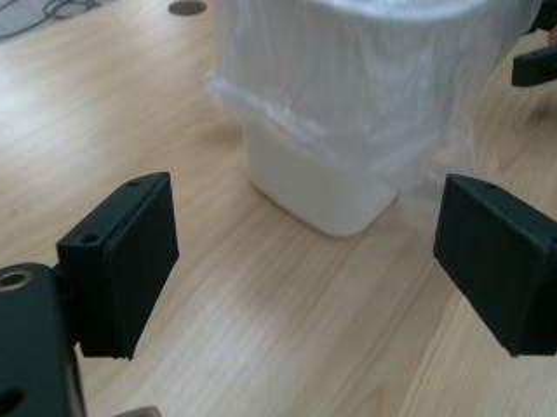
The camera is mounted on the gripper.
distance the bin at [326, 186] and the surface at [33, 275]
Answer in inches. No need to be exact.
7 inches
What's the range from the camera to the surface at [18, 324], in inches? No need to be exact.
2 inches
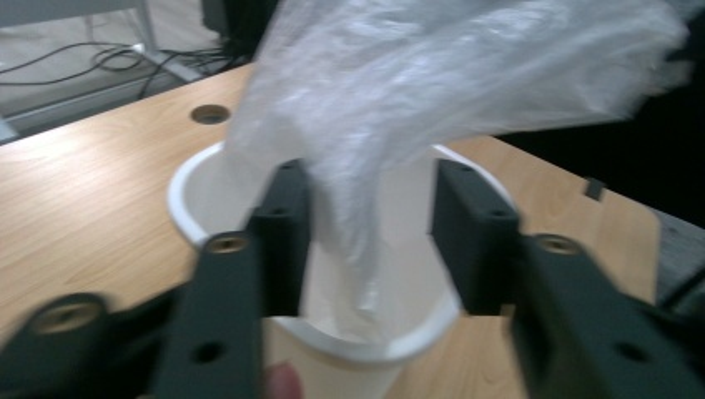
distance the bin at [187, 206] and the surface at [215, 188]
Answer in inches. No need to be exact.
1 inch
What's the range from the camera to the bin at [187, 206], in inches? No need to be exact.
6 inches
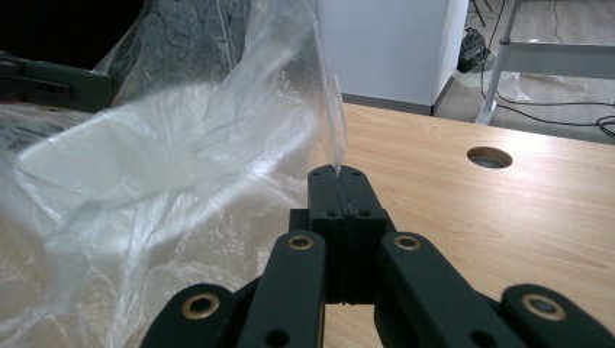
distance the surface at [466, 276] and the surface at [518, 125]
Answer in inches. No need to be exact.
68 inches
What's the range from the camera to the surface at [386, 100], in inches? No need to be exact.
74 inches
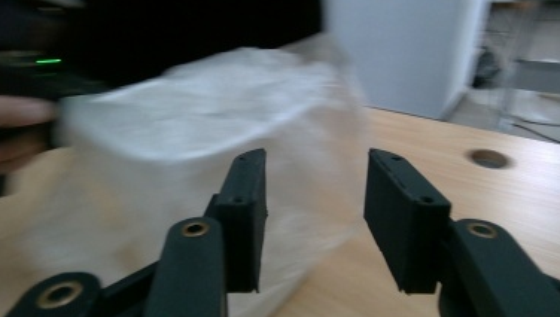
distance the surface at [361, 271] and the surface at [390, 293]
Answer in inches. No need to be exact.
1 inch
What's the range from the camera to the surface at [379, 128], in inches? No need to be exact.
19 inches
